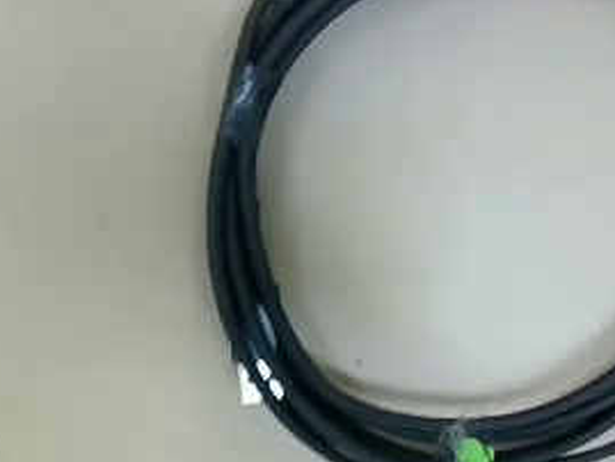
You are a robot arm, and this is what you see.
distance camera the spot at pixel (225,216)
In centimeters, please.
21.8cm
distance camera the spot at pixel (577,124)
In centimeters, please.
23.0cm
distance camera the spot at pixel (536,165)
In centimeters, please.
23.1cm
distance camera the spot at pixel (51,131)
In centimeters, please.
21.9cm
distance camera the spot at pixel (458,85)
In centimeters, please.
22.5cm
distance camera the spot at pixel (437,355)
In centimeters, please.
24.0cm
